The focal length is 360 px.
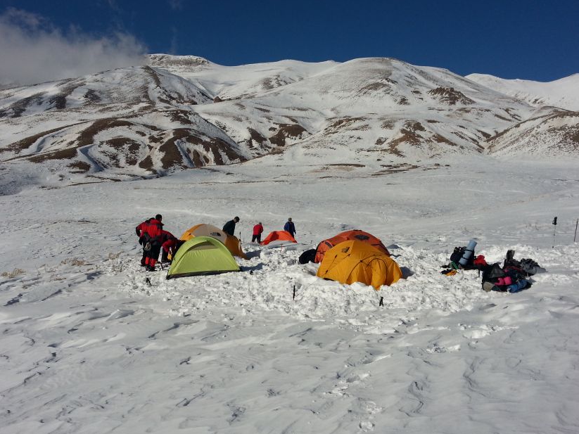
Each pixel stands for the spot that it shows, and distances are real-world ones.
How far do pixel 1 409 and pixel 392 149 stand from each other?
7729cm

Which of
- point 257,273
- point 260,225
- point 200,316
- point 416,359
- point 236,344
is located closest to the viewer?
point 416,359

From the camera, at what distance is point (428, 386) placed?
5.04 metres

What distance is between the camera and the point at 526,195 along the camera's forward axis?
32.0 metres

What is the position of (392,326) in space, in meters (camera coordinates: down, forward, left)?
(2.29, 7.65, -2.15)

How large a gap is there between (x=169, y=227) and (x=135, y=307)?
1449 centimetres

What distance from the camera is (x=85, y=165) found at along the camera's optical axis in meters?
65.1

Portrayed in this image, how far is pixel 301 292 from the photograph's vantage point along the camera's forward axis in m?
9.97

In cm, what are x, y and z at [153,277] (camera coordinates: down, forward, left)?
(198, 1180, 445)

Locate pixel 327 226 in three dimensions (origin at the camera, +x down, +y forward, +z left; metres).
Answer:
(0.63, 22.89, -2.36)

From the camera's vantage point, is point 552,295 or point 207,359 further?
point 552,295

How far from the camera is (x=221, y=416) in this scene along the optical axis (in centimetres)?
490

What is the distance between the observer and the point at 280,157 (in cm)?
7520

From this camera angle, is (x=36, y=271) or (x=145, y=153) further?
(x=145, y=153)

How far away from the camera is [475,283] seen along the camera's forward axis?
949 cm

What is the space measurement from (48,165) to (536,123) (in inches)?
3798

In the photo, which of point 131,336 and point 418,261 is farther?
point 418,261

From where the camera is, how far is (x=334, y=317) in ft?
27.8

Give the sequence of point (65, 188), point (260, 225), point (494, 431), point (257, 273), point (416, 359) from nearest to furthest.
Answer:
1. point (494, 431)
2. point (416, 359)
3. point (257, 273)
4. point (260, 225)
5. point (65, 188)

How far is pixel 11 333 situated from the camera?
26.2 feet

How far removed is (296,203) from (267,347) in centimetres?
2373

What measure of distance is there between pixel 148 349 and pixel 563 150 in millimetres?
78518

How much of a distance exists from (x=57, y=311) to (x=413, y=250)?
11.3m
